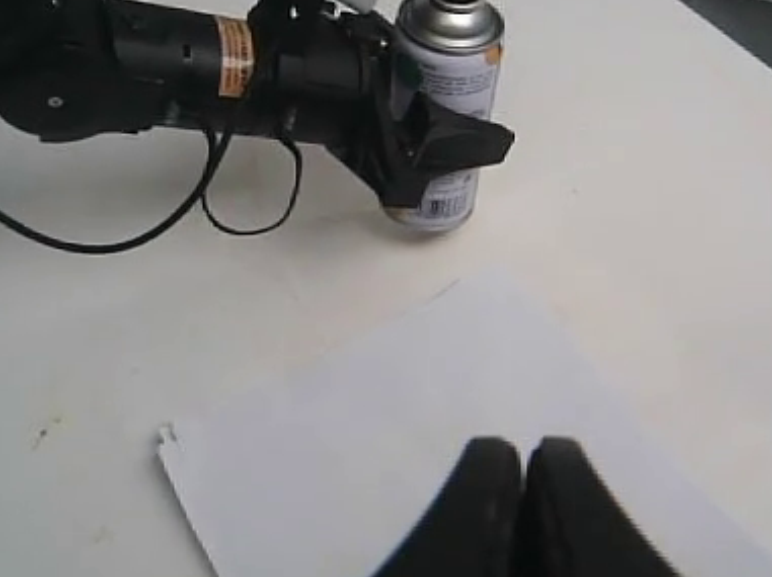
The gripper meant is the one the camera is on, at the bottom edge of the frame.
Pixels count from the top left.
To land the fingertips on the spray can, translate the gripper 2.7 cm left, 1.9 cm up and 42.2 cm forward.
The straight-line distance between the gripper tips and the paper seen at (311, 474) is 40.9 cm.
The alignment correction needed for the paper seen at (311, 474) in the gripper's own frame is 9.9 cm left and 19.6 cm down.
